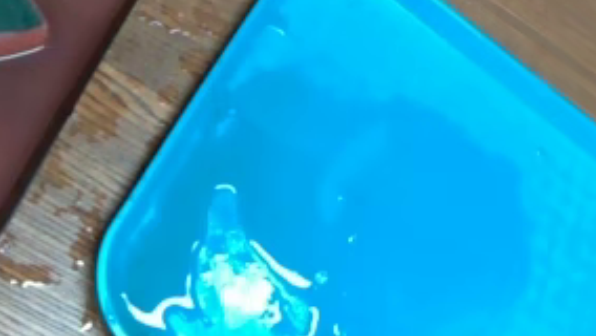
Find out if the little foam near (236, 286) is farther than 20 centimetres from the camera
yep
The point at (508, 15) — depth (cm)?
52.0
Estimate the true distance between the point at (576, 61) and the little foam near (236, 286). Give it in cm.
33.9
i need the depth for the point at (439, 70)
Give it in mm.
468
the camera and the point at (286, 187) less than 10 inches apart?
nope
